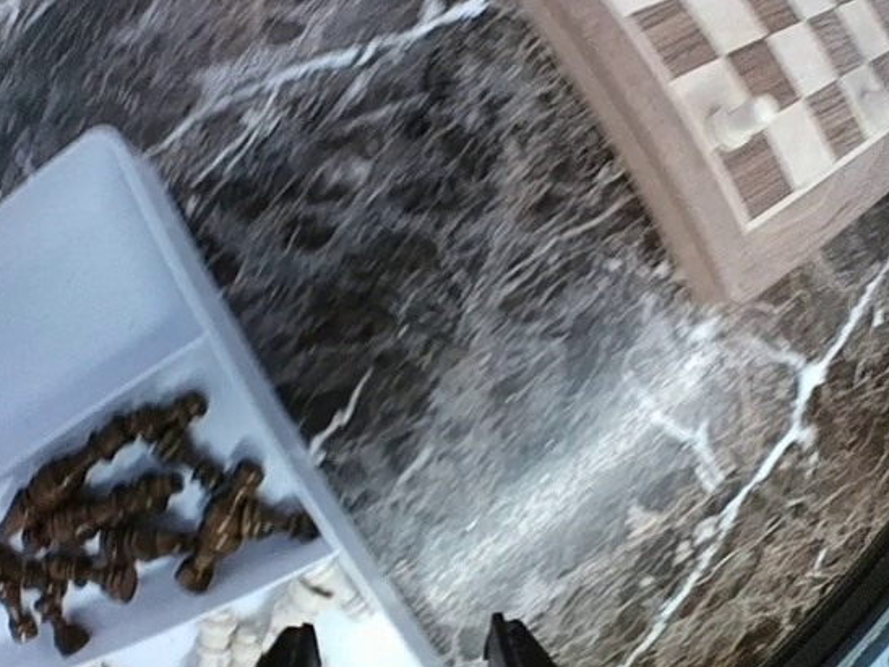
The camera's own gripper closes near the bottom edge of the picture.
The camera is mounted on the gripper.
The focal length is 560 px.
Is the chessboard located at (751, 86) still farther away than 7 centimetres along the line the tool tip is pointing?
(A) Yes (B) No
A
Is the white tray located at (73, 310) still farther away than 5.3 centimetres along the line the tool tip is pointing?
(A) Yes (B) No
A
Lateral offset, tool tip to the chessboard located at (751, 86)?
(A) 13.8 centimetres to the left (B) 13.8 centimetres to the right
B
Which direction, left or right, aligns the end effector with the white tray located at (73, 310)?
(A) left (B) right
A
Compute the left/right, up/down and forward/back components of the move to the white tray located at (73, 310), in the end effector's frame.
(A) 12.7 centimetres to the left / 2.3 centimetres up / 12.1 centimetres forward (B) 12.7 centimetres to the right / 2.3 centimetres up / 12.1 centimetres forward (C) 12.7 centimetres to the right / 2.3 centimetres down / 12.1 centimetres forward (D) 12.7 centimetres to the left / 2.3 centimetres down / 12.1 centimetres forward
A
